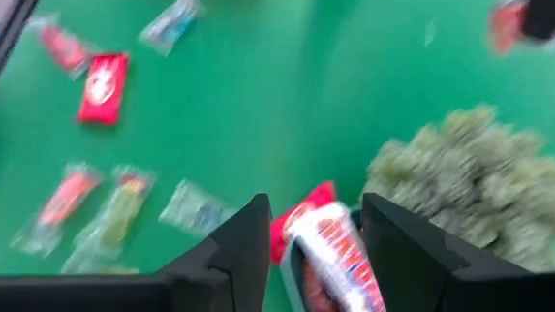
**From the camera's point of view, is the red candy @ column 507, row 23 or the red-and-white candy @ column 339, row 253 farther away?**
The red-and-white candy.

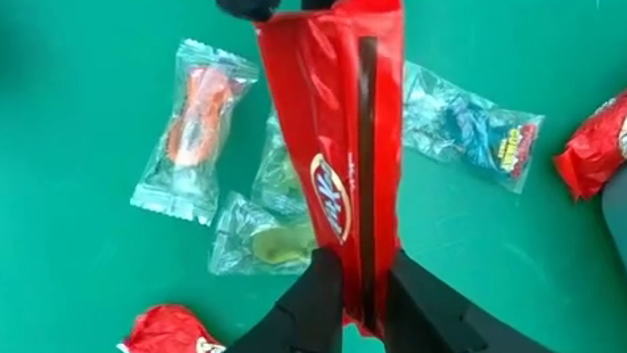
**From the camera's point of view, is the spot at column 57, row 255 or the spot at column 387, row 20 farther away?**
The spot at column 57, row 255.

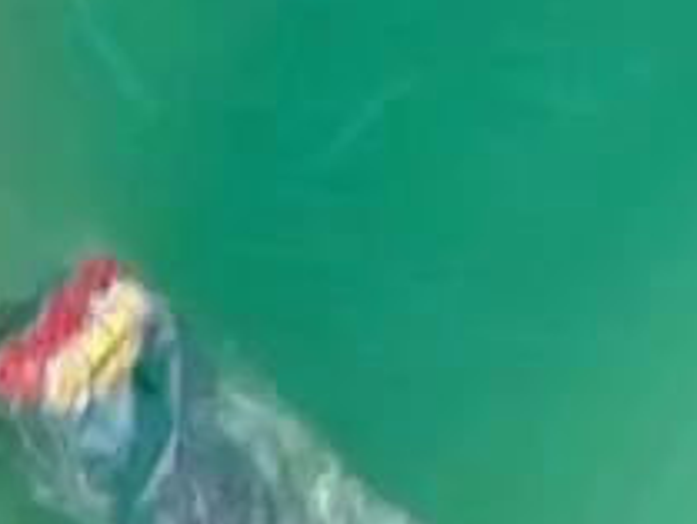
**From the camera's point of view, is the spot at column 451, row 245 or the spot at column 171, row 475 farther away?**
The spot at column 451, row 245.

